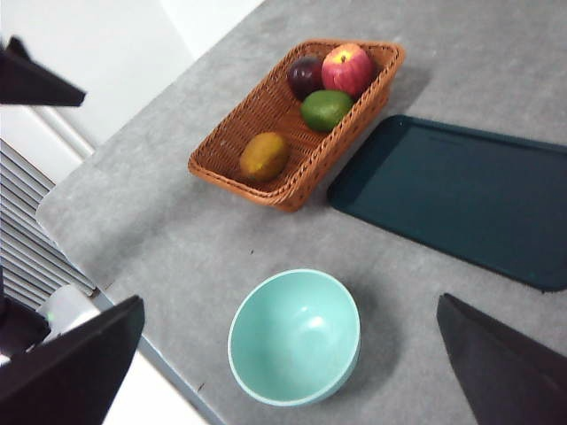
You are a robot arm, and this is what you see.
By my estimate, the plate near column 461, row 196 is 42.4 cm from the camera.
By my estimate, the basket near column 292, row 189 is 44.1 cm from the camera.
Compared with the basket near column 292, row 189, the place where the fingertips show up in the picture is lower.
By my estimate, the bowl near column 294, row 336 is 39.1 cm from the camera.
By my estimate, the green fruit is 50.6 cm from the camera.
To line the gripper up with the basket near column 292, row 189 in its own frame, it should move 0.2 cm to the right and 6.5 cm down.
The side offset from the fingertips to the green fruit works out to 4.6 cm to the right.
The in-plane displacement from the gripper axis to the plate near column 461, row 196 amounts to 18.0 cm to the right and 6.6 cm down.
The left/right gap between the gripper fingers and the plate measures 18.0 cm to the right.
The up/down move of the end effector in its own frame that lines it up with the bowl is 18.4 cm down.
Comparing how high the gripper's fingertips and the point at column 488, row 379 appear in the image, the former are higher.
